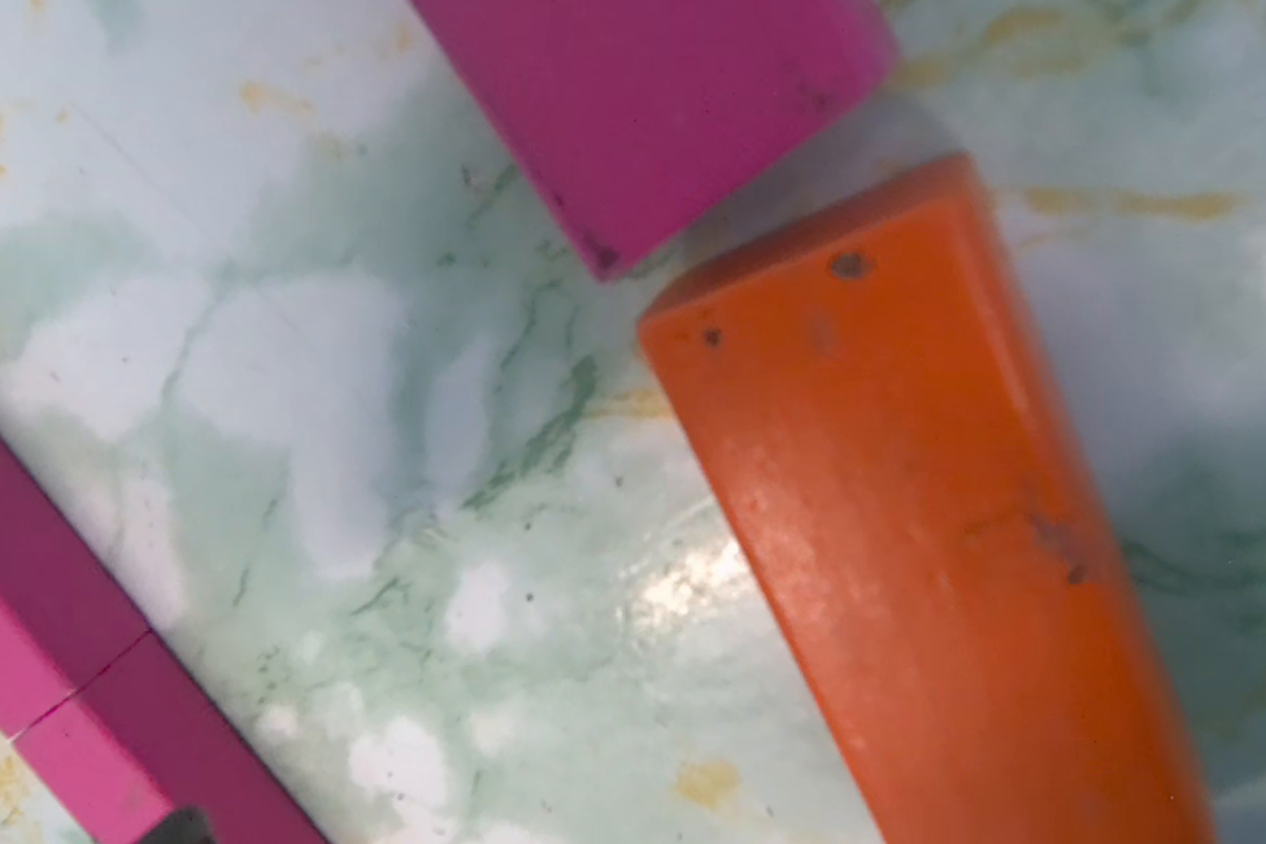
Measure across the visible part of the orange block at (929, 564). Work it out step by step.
Real span ≈ 2.8 cm
Opposite edges: (778, 621), (1097, 502)
Apparent span = sqrt((1097 - 778)^2 + (621 - 502)^2) = 340 px
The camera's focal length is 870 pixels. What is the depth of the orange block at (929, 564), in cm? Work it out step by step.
Depth = focal length * real span / apparent span = 870 * 2.8 / 340 = 7.2 cm
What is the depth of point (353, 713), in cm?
13.2
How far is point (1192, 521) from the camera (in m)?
0.079
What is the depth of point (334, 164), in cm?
9.7
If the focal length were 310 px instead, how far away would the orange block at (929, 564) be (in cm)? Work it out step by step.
Depth = focal length * real span / apparent span = 310 * 2.8 / 340 = 2.6 cm
